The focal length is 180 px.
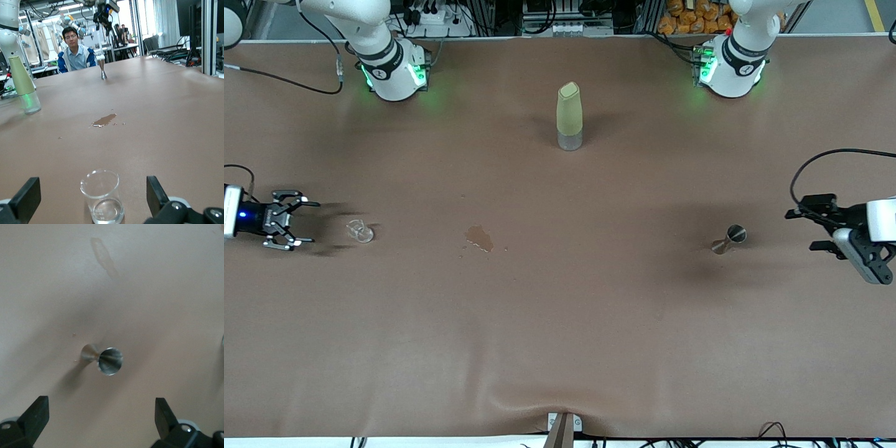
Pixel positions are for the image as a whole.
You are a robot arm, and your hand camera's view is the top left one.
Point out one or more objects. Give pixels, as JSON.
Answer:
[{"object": "beaker", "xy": [101, 196]}]

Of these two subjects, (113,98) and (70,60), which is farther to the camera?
(70,60)

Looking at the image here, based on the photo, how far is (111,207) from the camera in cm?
23.5

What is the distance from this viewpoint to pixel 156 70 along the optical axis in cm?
108.5

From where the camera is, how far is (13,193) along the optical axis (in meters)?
0.318

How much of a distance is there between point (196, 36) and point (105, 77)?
666 millimetres

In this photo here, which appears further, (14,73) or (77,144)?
(14,73)

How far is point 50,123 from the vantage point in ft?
2.004

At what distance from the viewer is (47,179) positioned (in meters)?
0.340

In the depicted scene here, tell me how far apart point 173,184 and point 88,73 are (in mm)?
1351

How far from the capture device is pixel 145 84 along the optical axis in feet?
2.757

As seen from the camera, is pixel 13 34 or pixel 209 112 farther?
pixel 13 34

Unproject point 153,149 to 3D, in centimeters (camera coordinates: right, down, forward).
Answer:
(8.4, 7.7, 36.7)

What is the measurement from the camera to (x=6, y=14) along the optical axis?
94.1 centimetres

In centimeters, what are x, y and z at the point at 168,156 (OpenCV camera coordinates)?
(10.5, 8.4, 33.9)

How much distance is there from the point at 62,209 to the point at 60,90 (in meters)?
0.880

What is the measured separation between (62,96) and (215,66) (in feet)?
2.331

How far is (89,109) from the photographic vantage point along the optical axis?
670mm
